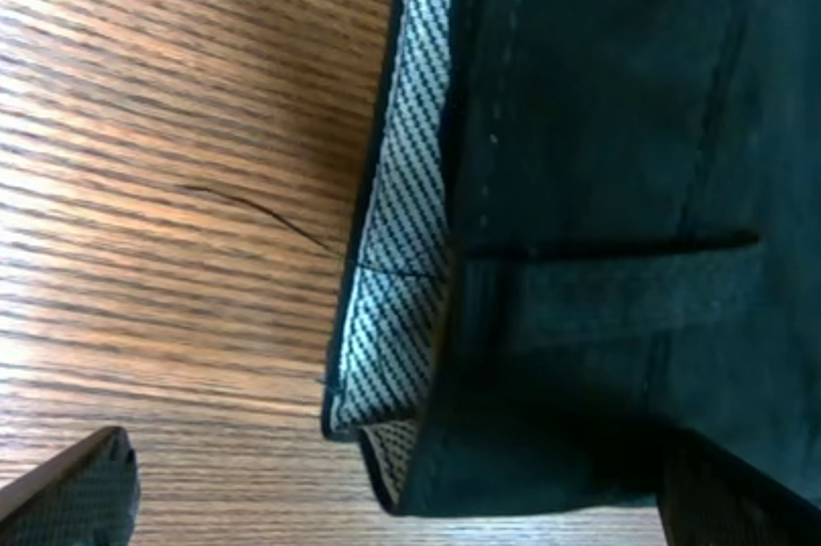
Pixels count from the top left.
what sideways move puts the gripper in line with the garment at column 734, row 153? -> Approximately 61 millimeters to the right.
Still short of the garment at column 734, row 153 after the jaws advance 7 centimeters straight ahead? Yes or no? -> no
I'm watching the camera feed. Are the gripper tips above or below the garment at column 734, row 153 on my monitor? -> In the camera image, the gripper tips are below the garment at column 734, row 153.
